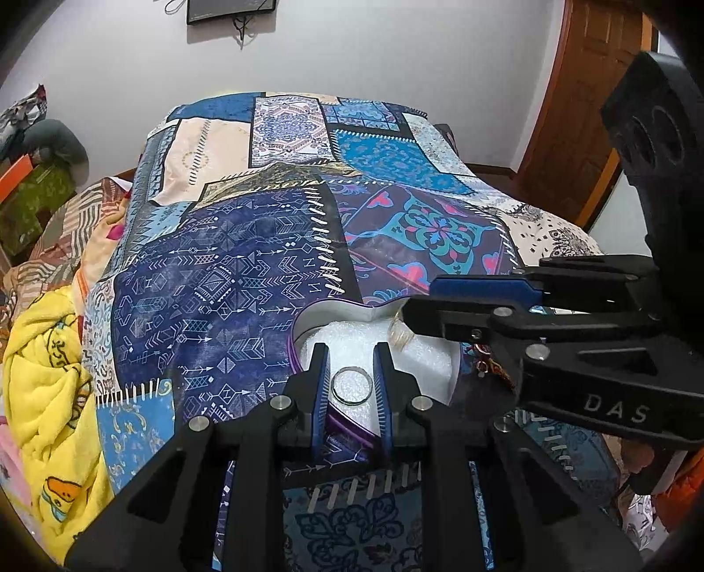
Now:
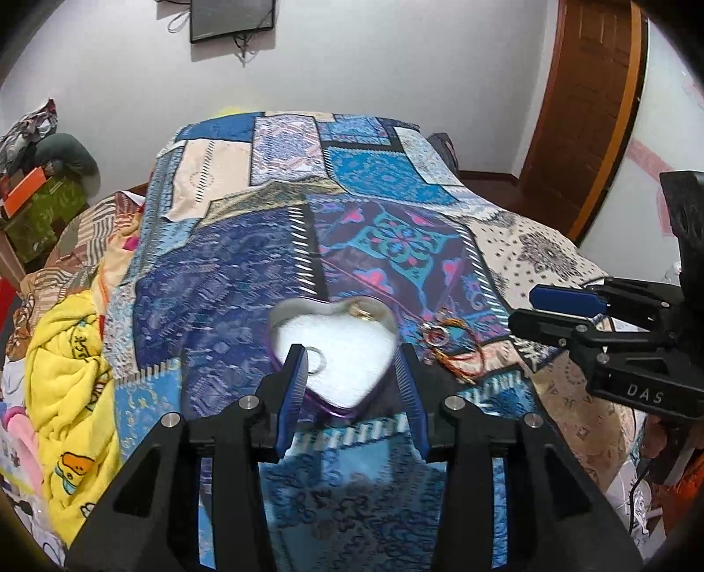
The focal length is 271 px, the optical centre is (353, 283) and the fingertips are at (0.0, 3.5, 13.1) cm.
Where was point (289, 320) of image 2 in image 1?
[318, 329]
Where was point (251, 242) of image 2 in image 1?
[259, 227]
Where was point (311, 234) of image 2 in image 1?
[332, 219]
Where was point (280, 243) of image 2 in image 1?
[295, 229]
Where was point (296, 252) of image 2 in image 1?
[316, 241]
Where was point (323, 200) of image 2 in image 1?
[342, 181]
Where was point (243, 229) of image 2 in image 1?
[248, 211]
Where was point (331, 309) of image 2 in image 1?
[372, 314]
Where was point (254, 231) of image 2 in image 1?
[263, 214]
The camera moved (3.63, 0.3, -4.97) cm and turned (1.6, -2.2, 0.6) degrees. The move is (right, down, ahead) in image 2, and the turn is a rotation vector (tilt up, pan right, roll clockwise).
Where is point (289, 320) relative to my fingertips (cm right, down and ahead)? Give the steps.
Match in image 1: (318, 329)
Lens distortion: small
With the camera's turn undone = (318, 329) rotated by (-1.6, 2.2, -0.6) degrees = (329, 337)
Disparity in x = 329 − 289 = 40 px
Pixels from centre = 329 − 353 = -24 px
Depth = (focal length × move right − pixels from centre × move ahead) / disparity = (271 × 3.63 − (-24) × (-4.97)) / 40 = (983.73 − 119.28) / 40 = 864.45 / 40 = 21.6 cm
Right of the camera = (x − centre x) × depth / focal length = (289 − 353) × 21.6 / 271 = -5.1 cm
Down from the camera = (y − centre y) × depth / focal length = (320 − 283) × 21.6 / 271 = 2.9 cm
From the fingertips = (right, down, depth) − fingertips = (-5.1, 2.9, 21.6) − (0.0, 3.5, 13.1) = (-5.1, -0.6, 8.5) cm
If I closed now, would that point be between the fingertips? no
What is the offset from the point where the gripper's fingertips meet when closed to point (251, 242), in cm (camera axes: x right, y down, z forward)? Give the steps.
Match in image 1: (259, 227)
Lens distortion: too large to triangulate
Depth ≈ 27.5 cm
Right of the camera ≈ -11.0 cm
Down from the camera ≈ -4.4 cm
From the fingertips = (right, down, depth) − fingertips = (-11.0, -4.4, 27.5) − (0.0, 3.5, 13.1) = (-11.0, -7.9, 14.4) cm
If I closed now, would that point be between the fingertips? no
